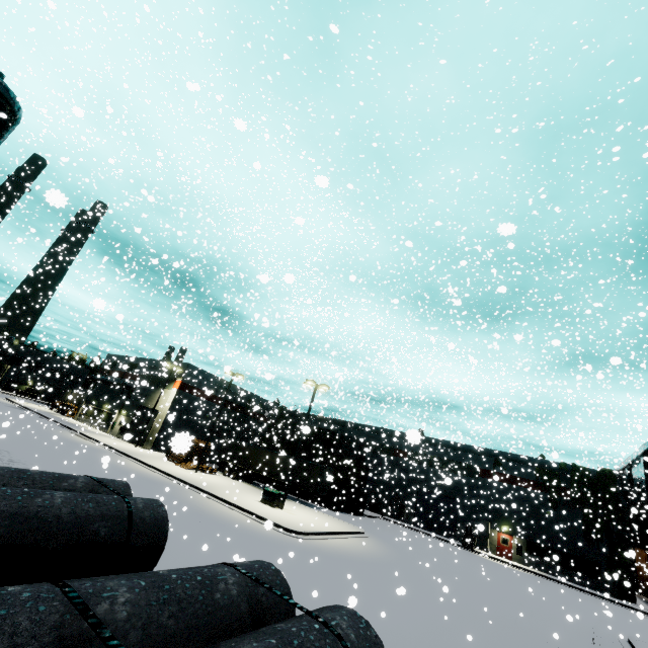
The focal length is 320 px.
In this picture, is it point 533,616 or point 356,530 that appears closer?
point 533,616

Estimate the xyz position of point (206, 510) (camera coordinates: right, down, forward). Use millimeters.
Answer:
(-6758, 10702, 18562)

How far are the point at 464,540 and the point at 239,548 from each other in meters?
31.6

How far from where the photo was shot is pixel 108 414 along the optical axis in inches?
1829

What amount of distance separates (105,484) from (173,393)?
4045 cm

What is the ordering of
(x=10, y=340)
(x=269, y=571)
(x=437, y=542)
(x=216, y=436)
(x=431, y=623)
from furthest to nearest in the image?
(x=10, y=340) → (x=216, y=436) → (x=437, y=542) → (x=431, y=623) → (x=269, y=571)

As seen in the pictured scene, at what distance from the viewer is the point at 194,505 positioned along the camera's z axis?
747 inches

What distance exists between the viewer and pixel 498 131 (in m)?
8.70

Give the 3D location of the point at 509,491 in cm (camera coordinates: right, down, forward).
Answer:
(2127, 1918, 3709)

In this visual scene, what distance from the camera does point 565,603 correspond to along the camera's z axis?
22.2m

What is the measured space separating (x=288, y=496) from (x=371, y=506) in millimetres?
14441

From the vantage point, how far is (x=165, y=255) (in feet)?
33.6

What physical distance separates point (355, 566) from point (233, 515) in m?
7.64

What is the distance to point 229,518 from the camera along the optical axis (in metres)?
18.3

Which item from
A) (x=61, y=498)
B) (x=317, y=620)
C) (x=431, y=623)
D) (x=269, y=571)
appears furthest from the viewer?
(x=431, y=623)

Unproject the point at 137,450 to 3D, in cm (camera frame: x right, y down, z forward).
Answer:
(-1996, 1347, 3462)

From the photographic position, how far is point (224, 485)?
27953 mm

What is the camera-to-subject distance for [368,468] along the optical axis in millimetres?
40250

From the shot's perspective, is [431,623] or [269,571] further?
[431,623]

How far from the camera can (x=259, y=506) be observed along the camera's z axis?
23.0 meters

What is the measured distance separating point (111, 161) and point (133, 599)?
1175 centimetres

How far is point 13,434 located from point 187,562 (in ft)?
75.5

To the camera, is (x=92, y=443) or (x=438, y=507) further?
(x=438, y=507)
